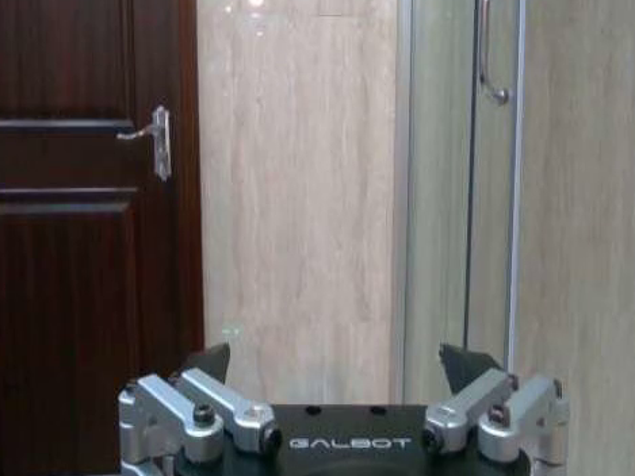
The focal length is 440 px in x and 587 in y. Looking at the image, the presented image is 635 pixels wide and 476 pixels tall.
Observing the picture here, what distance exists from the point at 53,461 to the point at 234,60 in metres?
1.023

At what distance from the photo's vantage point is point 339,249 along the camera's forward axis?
47.92 inches

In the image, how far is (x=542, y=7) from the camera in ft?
4.008

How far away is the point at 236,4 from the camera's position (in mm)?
1108

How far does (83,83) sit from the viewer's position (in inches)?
46.37

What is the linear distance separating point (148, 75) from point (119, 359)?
0.618m

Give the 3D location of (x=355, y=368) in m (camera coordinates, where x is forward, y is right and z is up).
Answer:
(1.261, 0.107, -0.277)

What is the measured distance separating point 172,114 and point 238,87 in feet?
0.711

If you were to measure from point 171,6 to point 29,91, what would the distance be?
423 mm

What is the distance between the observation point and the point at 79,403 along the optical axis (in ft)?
4.189

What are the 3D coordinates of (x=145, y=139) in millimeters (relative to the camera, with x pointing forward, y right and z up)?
(1210, -482, 208)

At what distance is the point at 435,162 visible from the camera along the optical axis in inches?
47.27

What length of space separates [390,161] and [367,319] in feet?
1.117

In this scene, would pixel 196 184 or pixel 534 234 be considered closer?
pixel 196 184

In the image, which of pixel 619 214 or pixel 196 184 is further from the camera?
pixel 619 214

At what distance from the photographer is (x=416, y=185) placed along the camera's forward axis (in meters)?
1.193

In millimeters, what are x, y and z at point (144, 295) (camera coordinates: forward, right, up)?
(1261, -500, -123)

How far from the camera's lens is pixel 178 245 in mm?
1148

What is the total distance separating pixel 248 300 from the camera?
119.8 cm

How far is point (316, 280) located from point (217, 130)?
0.404 metres
